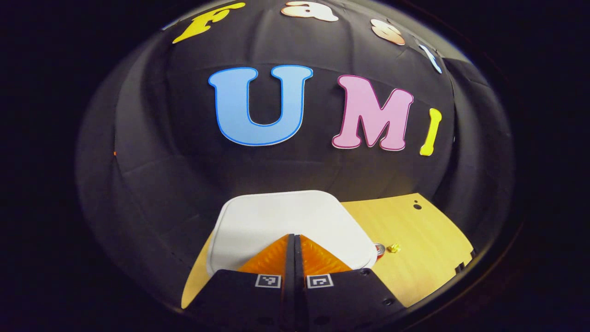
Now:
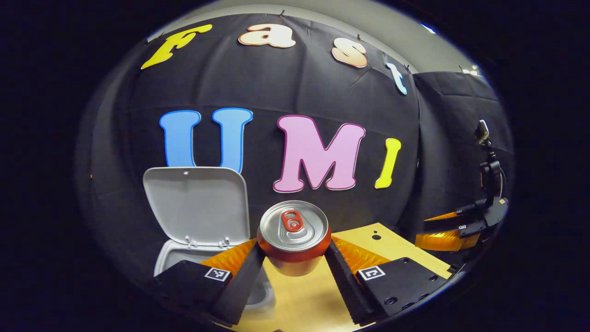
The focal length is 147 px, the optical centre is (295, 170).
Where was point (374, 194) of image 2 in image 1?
[417, 163]
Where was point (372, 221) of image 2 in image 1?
[412, 191]
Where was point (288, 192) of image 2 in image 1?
[346, 148]
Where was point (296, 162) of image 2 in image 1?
[355, 117]
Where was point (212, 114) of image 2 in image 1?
[270, 70]
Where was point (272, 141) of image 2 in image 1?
[330, 99]
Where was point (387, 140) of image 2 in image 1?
[430, 109]
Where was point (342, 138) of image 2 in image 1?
[395, 100]
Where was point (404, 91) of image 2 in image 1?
[439, 70]
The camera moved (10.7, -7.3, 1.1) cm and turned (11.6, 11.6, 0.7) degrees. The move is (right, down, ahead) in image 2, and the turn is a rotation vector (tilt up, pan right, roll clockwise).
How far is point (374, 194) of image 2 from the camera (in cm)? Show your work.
Same point in image 1: (417, 163)
Lens distortion: too large to triangulate
Estimated depth ~ 69.3 cm
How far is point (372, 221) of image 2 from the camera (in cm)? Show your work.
Same point in image 1: (412, 191)
Lens distortion: too large to triangulate
Estimated depth ~ 76.8 cm
